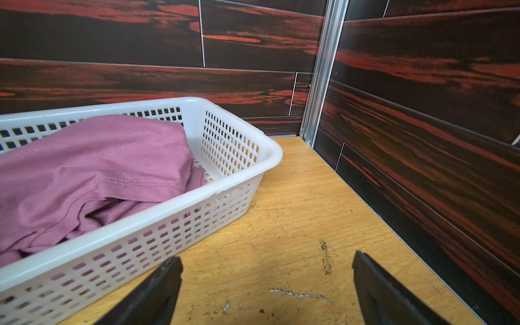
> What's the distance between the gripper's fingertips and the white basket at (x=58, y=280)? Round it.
Approximately 15 centimeters
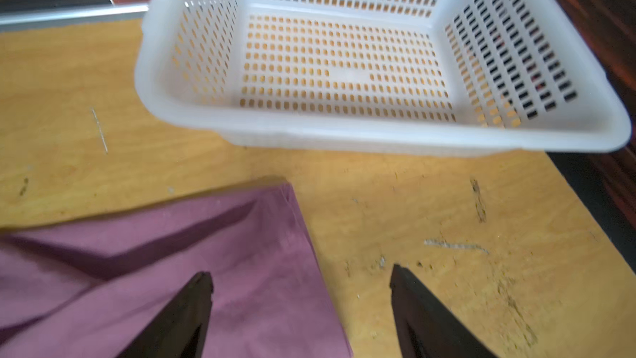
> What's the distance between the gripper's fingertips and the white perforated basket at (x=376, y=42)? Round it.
Approximately 31 centimeters
